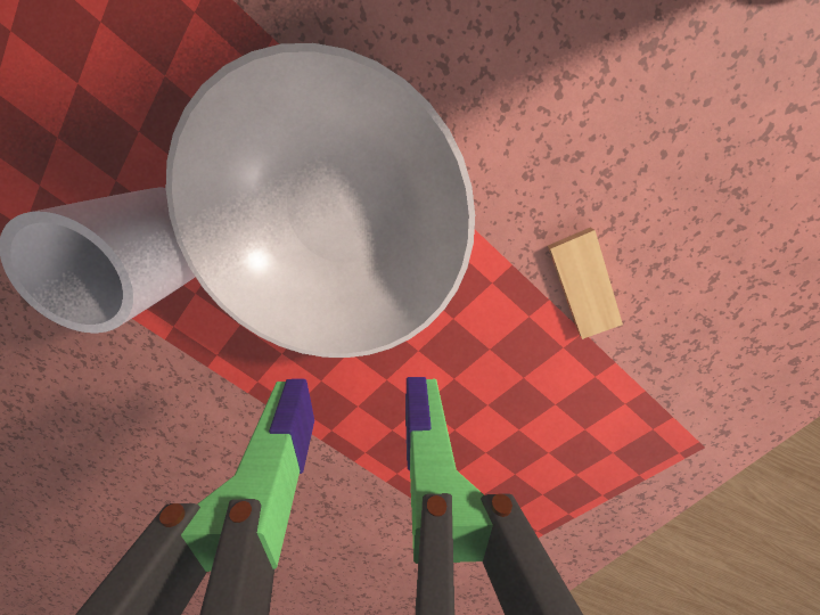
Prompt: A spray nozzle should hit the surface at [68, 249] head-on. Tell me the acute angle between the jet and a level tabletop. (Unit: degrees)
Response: 0

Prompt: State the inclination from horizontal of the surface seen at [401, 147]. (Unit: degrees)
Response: 43

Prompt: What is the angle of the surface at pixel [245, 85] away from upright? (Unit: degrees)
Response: 27

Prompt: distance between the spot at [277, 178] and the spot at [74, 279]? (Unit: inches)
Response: 4.8

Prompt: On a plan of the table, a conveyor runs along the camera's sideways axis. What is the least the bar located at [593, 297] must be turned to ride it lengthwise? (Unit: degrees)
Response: 63

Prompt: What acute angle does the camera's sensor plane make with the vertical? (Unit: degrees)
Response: 64

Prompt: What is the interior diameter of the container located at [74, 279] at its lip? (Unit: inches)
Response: 2.0

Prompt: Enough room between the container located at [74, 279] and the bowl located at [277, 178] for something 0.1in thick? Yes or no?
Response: yes

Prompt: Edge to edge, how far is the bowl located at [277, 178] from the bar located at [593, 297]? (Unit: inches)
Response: 2.5

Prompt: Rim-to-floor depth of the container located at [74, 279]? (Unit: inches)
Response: 2.9

